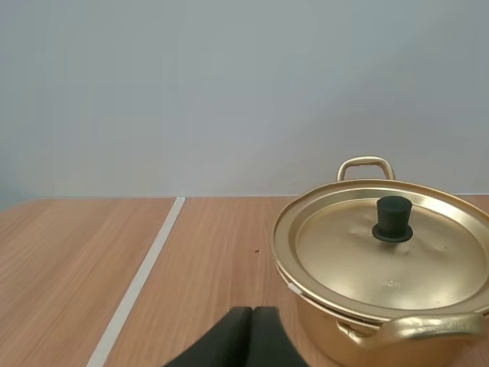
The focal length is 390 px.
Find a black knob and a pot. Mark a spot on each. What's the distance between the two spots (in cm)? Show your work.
Black knob: at (392, 228), depth ≈ 25.9 cm
Pot: at (399, 269), depth ≈ 24.0 cm
Difference in the image plane ≈ 2.6 cm
Depth difference = 25.9 − 24.0 = 1.9 cm
Distance = √(difference in the image plane² + depth difference²) = √(2.6² + 1.9²) = 3.2 cm
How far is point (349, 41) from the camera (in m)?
0.38
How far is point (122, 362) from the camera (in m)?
0.27
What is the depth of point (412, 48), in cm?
38.3
